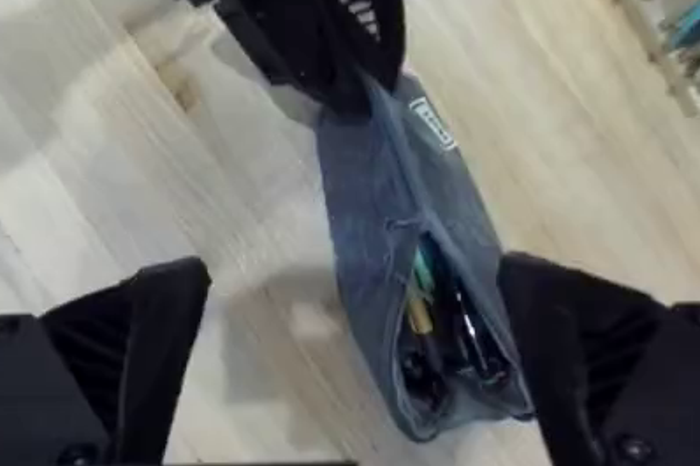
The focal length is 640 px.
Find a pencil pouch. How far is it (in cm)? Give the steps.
Location: (389, 247)
Opposite edges: (377, 85), (455, 426)
Apparent size = √((455 − 377)² + (426 − 85)²) = 350 px
Actual size ≈ 20.8 cm
Distance = focal length × actual size / apparent size = 640 × 20.8 / 350 = 38.0 cm
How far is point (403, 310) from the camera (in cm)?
39.6
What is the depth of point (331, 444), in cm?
41.9
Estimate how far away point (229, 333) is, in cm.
41.9
